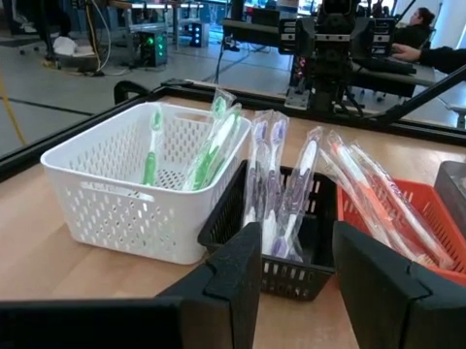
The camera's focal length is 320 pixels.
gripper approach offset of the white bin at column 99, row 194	0.126 meters
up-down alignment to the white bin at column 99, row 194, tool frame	down by 0.040 meters
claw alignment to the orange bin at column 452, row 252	right by 0.154 meters / down by 0.101 meters
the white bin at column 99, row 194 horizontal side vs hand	left
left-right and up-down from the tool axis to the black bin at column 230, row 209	left by 0.046 meters / down by 0.077 meters
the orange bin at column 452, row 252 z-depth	0.276 meters
